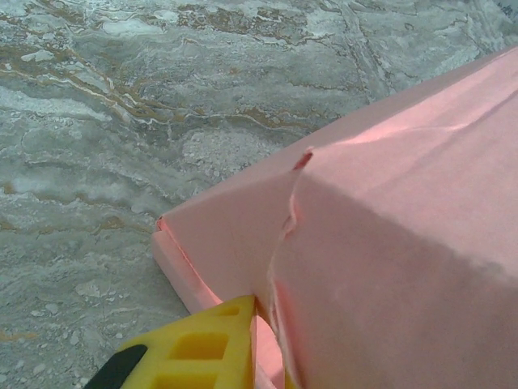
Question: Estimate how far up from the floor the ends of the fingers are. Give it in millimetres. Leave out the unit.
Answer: 81

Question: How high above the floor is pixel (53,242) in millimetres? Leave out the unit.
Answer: 0

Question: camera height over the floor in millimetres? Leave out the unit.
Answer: 174

